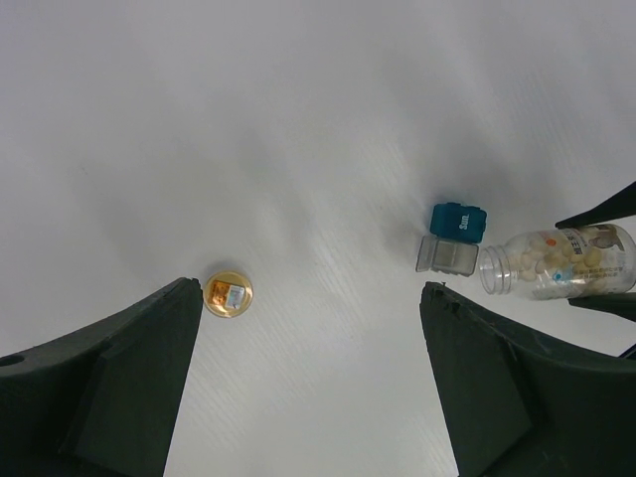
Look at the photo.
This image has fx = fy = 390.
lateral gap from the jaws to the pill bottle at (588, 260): Right 18.4 cm.
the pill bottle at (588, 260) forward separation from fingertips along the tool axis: 7.2 cm.
